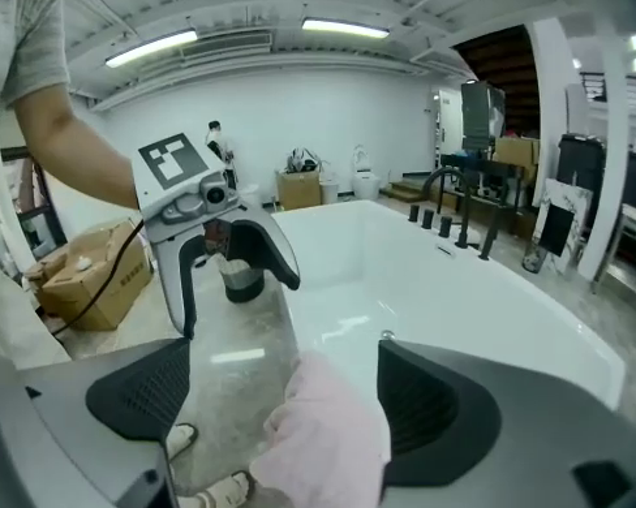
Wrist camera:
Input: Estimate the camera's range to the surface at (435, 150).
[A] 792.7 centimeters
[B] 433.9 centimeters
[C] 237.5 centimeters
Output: B
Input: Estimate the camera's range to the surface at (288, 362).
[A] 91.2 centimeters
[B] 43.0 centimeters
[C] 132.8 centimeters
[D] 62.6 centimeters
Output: A
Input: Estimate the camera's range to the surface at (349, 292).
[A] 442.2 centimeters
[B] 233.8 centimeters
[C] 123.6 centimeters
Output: C
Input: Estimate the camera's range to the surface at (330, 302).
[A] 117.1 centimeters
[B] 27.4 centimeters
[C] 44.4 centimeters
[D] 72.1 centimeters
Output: A
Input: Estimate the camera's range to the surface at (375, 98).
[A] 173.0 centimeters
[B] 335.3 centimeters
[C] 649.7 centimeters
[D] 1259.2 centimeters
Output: B
